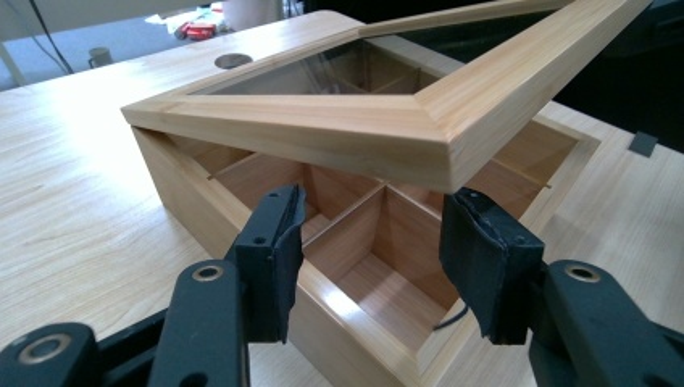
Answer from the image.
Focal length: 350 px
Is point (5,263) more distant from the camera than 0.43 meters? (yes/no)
no
